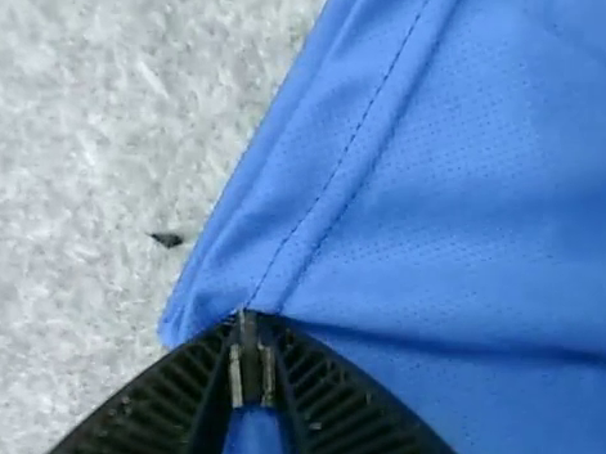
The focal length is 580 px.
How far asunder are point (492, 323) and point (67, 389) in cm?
9.0

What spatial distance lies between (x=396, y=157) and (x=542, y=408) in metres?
0.06

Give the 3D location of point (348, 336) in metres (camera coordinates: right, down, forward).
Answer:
(0.009, 0.023, 0.122)

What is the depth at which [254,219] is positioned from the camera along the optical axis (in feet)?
0.38

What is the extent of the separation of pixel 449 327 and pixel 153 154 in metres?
0.07

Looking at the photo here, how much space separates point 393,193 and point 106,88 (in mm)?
62

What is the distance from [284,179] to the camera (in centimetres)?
11.6

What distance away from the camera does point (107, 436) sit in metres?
0.09

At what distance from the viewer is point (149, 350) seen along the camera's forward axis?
124 millimetres

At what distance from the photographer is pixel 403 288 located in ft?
0.39

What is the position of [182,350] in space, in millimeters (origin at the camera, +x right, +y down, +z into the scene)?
(-23, 23, 109)

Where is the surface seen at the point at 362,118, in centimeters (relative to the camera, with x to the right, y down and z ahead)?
(1.2, -2.1, 11.6)

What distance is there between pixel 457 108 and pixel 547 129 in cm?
1.8

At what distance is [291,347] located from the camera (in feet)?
0.36

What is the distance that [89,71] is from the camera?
11.9 cm

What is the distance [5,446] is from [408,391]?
8.9cm

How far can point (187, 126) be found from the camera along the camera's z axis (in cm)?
12.0

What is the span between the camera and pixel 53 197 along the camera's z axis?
0.12m
